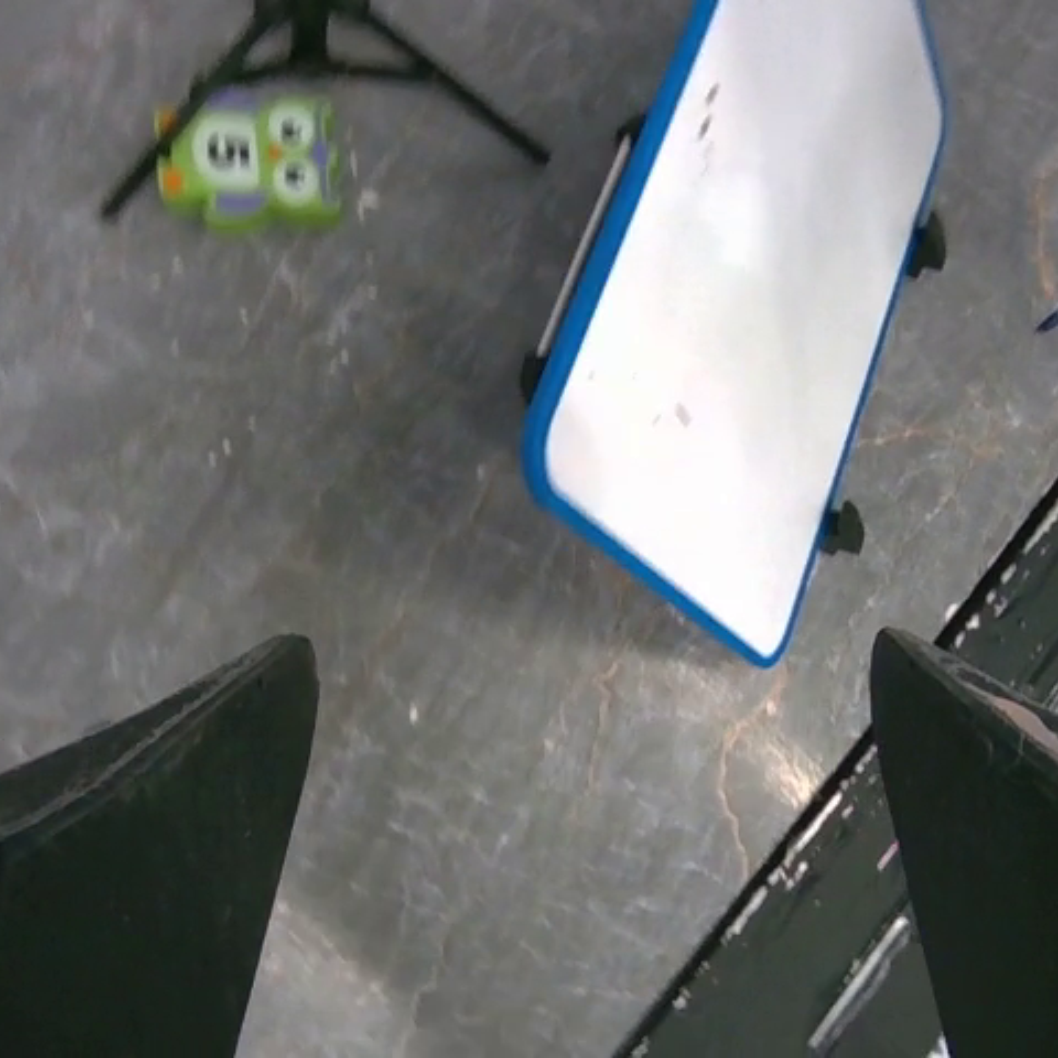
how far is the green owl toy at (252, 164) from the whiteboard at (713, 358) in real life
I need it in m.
About 0.209 meters.
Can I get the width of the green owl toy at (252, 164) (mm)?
I'd say 69 millimeters.
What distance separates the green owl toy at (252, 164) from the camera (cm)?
Roughly 38.3 centimeters from the viewpoint.
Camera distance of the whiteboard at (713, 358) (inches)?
Looks like 12.7 inches.
